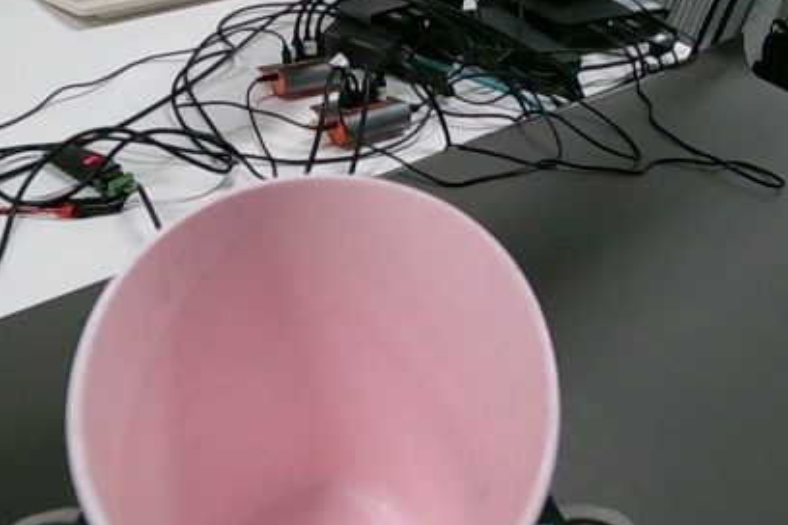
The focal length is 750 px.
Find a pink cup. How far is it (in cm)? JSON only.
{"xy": [313, 404], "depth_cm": 17.9}
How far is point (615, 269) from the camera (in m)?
0.68
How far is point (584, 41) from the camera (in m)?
1.06
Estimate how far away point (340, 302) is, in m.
0.16
